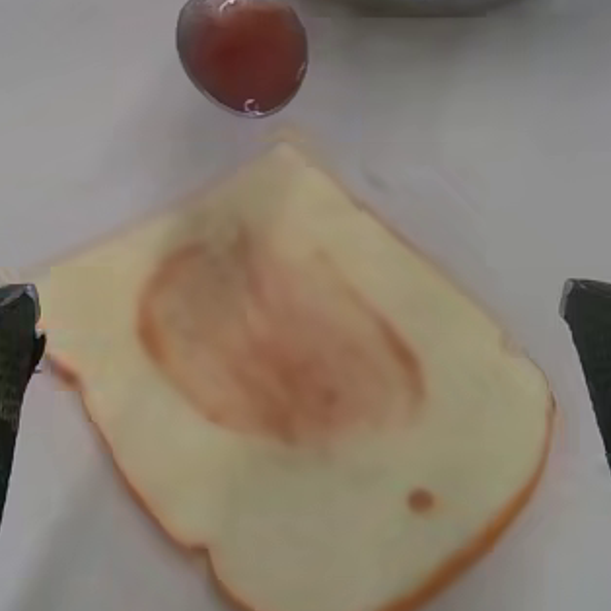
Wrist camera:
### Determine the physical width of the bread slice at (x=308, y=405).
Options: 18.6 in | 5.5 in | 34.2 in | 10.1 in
5.5 in

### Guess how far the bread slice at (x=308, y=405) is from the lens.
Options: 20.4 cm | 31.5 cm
20.4 cm

